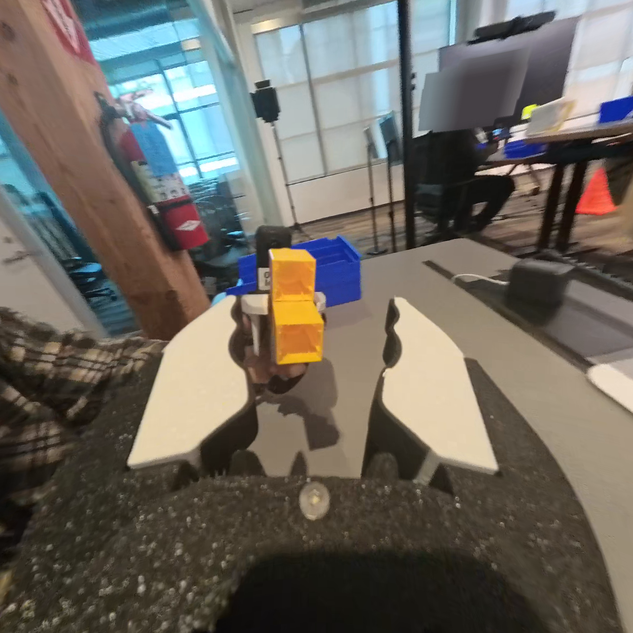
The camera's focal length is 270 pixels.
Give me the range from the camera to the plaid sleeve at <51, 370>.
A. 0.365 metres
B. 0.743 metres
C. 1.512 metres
A. 0.365 metres
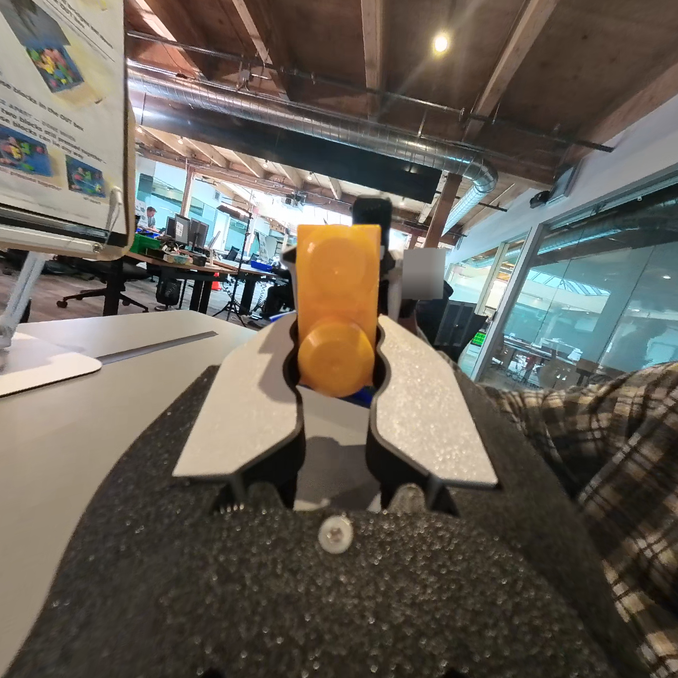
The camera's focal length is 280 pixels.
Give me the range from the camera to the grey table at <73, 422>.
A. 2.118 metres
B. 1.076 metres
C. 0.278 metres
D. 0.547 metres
C. 0.278 metres
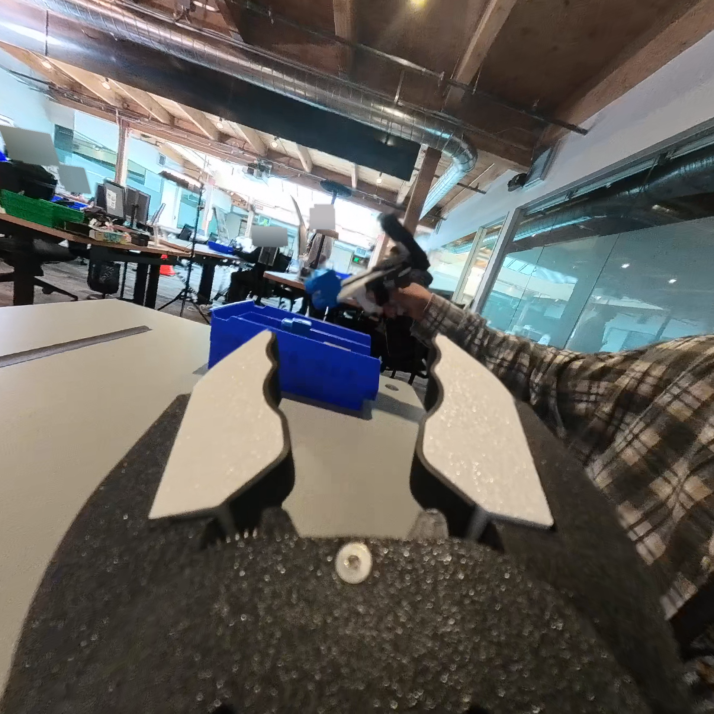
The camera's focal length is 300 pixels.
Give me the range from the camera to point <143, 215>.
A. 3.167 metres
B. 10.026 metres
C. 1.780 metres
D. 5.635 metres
A. 3.167 metres
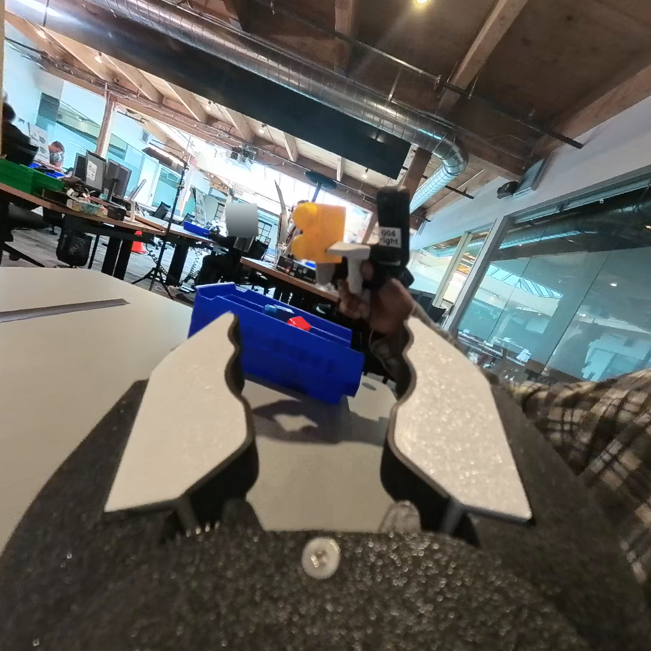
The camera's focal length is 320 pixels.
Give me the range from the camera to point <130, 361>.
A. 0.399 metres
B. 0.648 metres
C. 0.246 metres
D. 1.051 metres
A. 0.399 metres
